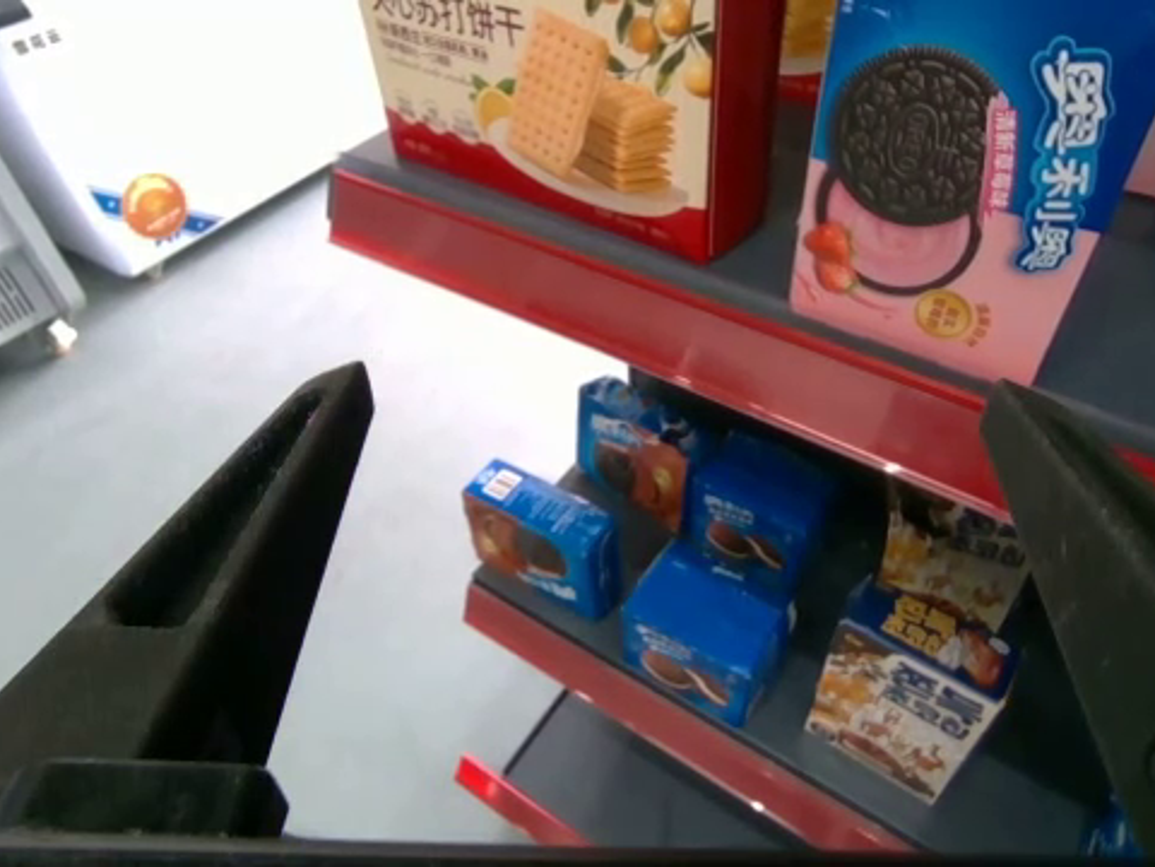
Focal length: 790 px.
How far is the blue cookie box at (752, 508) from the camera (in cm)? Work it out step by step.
Physical size ~ 11.2 cm
Edge pixels: (694, 479), (817, 541)
Size in pixels = sqrt((817 - 694)**2 + (541 - 479)**2) = 138 px
Distance = focal length * physical size / size in pixels = 790 * 11.2 / 138 = 64.1 cm
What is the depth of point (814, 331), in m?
0.301
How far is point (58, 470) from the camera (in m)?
1.426
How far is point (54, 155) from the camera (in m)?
1.571
